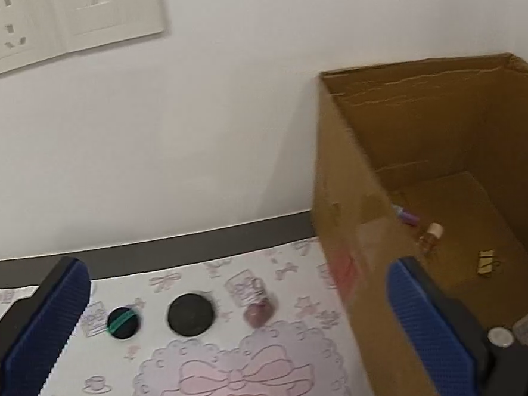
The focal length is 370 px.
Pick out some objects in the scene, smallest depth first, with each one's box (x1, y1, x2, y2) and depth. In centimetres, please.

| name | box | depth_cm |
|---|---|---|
| black round disc | [107, 307, 141, 339] | 37.2 |
| black round disc | [167, 293, 215, 337] | 37.8 |
| small amber bottle | [418, 222, 444, 256] | 39.4 |

